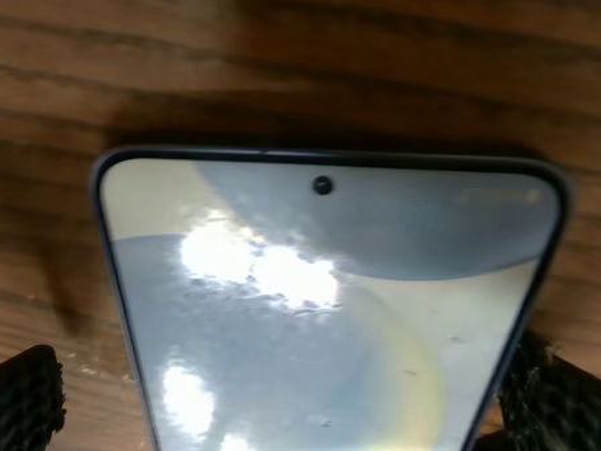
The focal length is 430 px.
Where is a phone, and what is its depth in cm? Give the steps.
Pixel: (328, 275)
Endpoints: (118, 301), (531, 301)
Apparent size = 531 - 118 = 413 px
True size ~ 7.9 cm
Distance = focal length * true size / apparent size = 430 * 7.9 / 413 = 8.2 cm
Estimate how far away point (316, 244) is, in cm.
7.6
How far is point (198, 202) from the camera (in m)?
0.073
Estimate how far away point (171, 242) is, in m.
0.078
